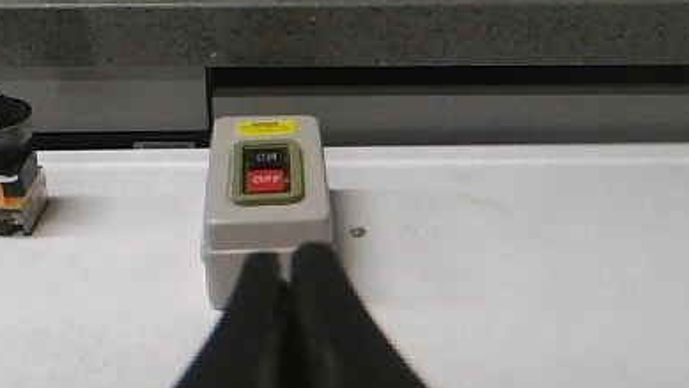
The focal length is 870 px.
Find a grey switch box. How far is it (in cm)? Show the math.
Pixel: (264, 195)
Opposite edges: (204, 213), (330, 209)
Span in the image = sqrt((330 - 204)^2 + (213 - 209)^2) = 126 px
True span ≈ 5.7 cm
Depth = focal length * true span / span in the image = 870 * 5.7 / 126 = 39.4 cm
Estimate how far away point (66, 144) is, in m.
0.559
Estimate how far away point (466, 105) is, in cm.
55.3
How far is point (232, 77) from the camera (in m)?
0.548
